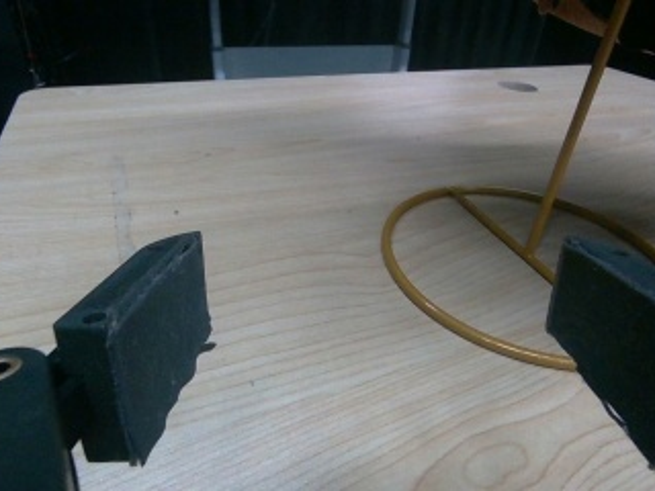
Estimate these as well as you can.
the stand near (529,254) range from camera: 0.25 m
